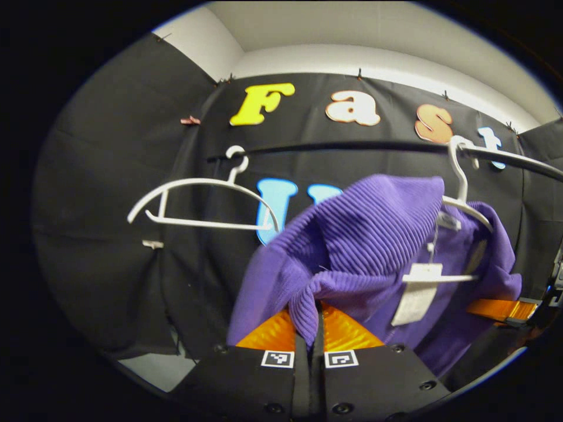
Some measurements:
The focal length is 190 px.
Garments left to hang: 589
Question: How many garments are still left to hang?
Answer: There are 589 garments left to hang.

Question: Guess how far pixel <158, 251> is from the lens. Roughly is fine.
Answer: 76 centimeters

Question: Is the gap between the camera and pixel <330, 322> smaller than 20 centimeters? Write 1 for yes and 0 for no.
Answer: 1

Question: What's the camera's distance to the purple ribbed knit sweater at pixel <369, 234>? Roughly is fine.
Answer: 12 centimeters

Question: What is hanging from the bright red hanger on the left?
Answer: That hanger is white, and it's empty.

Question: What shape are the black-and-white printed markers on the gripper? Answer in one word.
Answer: Square

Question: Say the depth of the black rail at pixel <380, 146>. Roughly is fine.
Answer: 20 centimeters

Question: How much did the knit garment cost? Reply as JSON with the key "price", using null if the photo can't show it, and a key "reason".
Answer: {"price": null, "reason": "The photo does not show what the garment cost."}

